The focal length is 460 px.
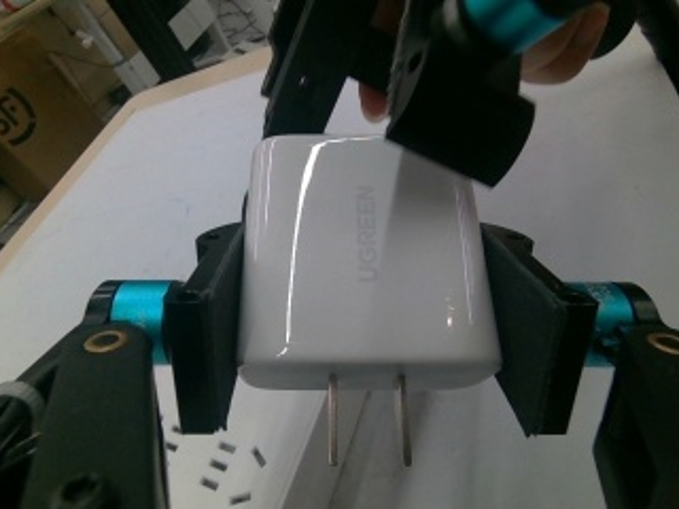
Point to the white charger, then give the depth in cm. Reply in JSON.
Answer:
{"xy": [361, 276], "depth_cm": 8.9}

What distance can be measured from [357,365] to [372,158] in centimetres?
4.5

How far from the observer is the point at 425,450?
16.6cm

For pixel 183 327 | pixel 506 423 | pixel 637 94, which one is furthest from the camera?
pixel 637 94

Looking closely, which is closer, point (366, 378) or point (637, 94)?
point (366, 378)

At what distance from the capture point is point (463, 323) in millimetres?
86

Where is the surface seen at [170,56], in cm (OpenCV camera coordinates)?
(-55.9, -65.7, 149.3)

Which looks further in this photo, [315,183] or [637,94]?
[637,94]

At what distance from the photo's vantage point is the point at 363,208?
0.095m

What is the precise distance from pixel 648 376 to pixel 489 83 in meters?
0.052

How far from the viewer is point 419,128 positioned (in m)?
0.084

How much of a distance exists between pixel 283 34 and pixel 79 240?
1.022 feet

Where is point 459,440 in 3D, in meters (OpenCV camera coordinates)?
(0.042, 0.066, 0.164)

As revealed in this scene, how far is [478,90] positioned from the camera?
81mm

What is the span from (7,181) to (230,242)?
2.978 meters

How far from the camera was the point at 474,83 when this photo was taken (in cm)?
8.1

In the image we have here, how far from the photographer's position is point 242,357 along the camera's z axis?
0.275ft

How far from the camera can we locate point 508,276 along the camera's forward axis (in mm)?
87
